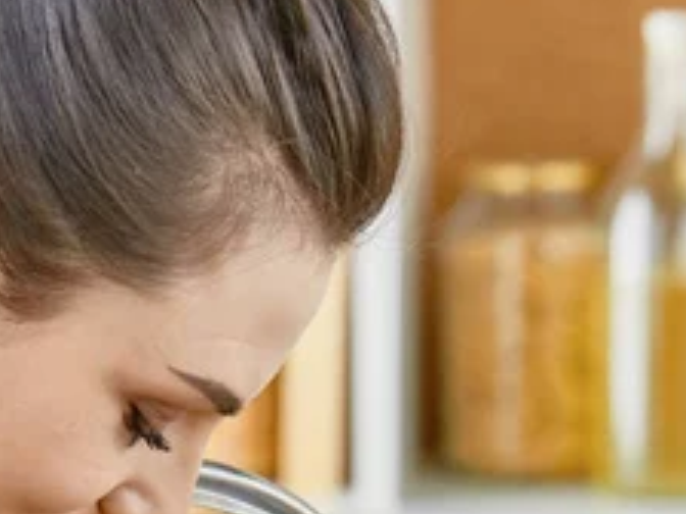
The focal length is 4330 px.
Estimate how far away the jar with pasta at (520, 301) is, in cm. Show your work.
Edge pixels: (518, 161), (522, 484)
Real size ≈ 20.9 cm
Apparent size = √((522 − 518)² + (484 − 161)²) = 323 px
Distance = focal length × real size / apparent size = 4330 × 20.9 / 323 = 280.2 cm
